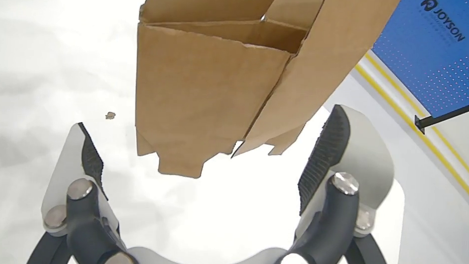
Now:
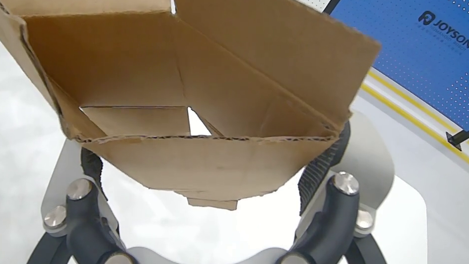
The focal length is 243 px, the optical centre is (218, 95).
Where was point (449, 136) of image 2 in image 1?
[417, 120]
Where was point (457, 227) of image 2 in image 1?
[407, 198]
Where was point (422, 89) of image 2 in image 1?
[404, 72]
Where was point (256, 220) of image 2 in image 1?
[271, 208]
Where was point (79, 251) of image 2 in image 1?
on the gripper
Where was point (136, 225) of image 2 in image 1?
[167, 213]
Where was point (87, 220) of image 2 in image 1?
on the gripper
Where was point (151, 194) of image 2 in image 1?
[179, 182]
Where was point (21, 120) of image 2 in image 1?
[39, 97]
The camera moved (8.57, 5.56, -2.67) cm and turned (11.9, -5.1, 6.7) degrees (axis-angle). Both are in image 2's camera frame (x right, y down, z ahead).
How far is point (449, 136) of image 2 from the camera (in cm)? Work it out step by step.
Same point in image 1: (417, 120)
Lens distortion: too large to triangulate
Estimated depth ≈ 185.9 cm
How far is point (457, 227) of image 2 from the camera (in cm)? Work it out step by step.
Same point in image 1: (407, 198)
Lens distortion: too large to triangulate
Estimated depth ≈ 136.2 cm
